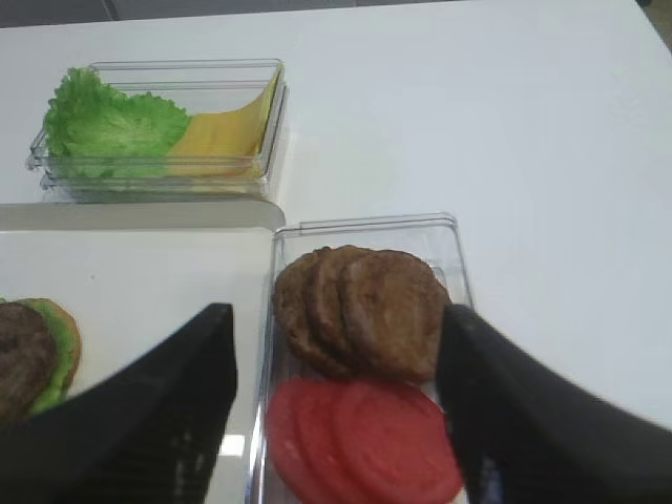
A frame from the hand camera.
Question: Is the loose patties at (362,309) less than 0.09 m from where the fingers end?
Answer: No.

